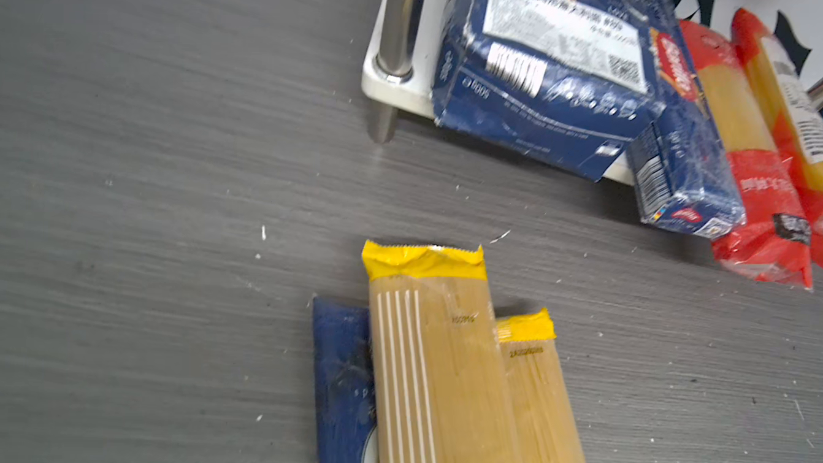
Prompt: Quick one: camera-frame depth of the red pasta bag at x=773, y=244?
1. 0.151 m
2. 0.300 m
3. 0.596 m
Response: 2

